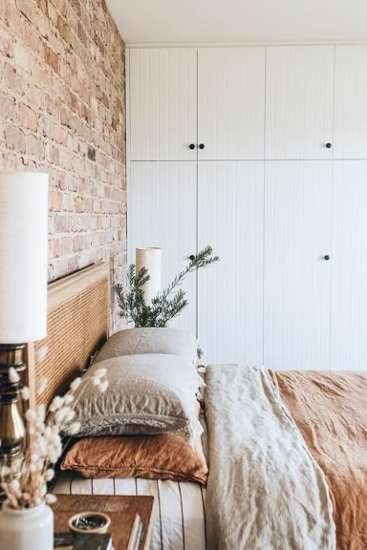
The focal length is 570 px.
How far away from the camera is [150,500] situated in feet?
4.77

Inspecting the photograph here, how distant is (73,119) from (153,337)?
95 centimetres

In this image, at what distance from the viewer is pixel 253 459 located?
1.73 metres

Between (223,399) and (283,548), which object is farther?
(223,399)

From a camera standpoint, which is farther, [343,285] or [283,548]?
[343,285]

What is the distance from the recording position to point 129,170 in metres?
3.90

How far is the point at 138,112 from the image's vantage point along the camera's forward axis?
152 inches

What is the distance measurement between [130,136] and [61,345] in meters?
2.23

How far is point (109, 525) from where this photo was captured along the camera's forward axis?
1.29 m

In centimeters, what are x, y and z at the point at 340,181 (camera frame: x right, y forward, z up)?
(108, 389, 64)

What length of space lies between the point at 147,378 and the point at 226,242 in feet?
7.45

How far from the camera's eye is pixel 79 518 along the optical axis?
4.16 ft

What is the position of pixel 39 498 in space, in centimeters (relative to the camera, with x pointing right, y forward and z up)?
(-26, 104, -40)

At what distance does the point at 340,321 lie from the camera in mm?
3947

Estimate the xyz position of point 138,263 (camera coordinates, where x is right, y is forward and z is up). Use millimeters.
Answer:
(-255, 3189, 68)

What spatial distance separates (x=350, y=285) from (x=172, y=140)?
1576 millimetres

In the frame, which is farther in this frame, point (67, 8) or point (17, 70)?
point (67, 8)

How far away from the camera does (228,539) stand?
1.52 m

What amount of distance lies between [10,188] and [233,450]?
1142 millimetres

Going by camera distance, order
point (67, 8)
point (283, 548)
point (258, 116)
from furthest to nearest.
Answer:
point (258, 116), point (67, 8), point (283, 548)

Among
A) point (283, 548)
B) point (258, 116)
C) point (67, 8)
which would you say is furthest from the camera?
point (258, 116)

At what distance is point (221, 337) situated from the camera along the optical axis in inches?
155

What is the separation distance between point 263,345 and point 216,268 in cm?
62
